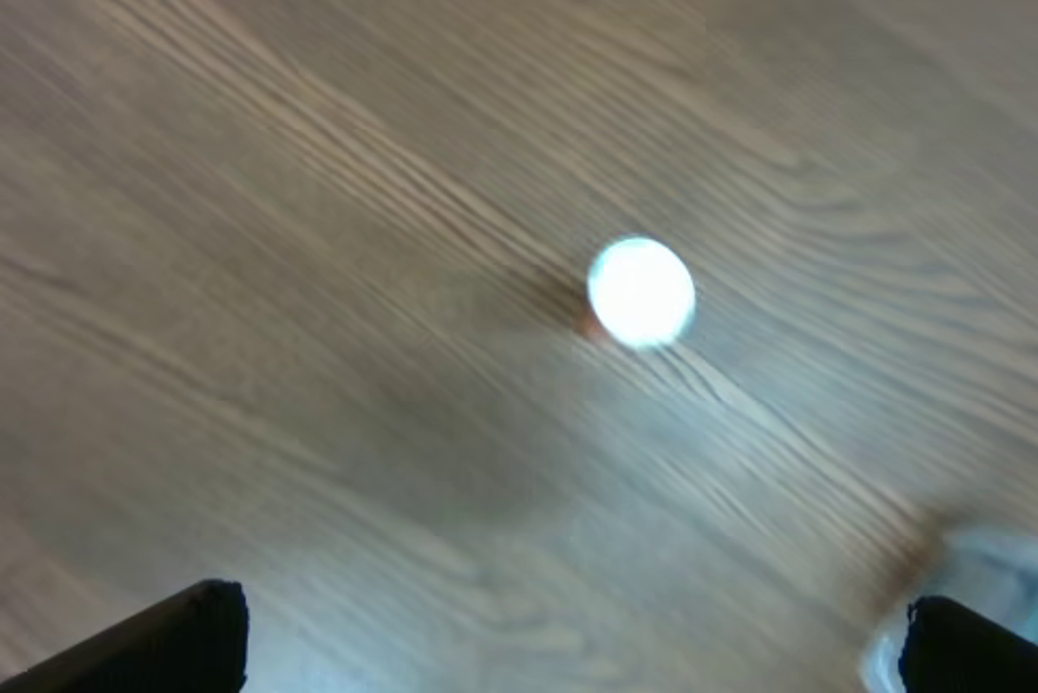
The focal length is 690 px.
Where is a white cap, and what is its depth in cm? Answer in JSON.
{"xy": [642, 293], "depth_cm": 23.5}
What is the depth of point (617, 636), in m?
0.370
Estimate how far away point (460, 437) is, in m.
0.366
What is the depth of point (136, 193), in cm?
35.7
